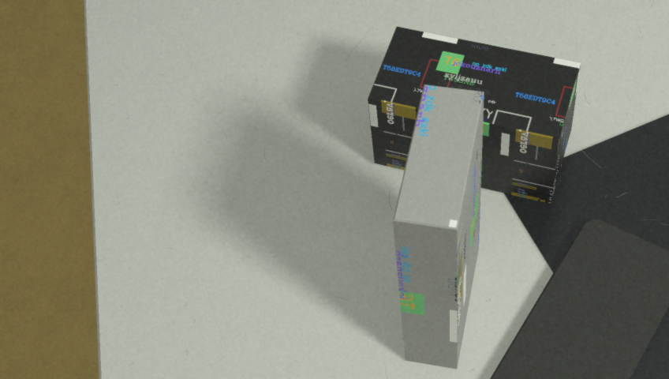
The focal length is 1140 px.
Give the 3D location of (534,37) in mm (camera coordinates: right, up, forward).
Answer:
(149, 113, 848)

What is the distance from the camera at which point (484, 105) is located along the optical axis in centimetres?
72.2

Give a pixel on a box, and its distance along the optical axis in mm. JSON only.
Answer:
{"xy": [511, 106], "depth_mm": 720}

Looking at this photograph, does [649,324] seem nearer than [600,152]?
Yes

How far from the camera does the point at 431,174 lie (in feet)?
1.923

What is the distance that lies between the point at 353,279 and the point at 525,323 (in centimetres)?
11.6

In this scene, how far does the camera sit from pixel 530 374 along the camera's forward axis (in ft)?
2.268

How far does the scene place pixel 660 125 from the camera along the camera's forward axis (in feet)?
2.600

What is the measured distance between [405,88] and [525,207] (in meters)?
0.118

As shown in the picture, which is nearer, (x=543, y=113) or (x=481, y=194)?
(x=543, y=113)

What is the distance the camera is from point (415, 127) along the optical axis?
0.603m

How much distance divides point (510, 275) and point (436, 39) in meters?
0.163

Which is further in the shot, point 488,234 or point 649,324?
point 488,234

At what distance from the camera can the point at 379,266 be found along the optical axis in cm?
75.3

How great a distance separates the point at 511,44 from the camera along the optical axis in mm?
846

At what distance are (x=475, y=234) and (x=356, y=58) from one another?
209 millimetres

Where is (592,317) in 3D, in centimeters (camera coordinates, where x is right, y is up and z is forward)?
(16.1, -8.0, 70.8)

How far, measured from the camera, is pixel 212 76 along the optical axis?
0.855 meters
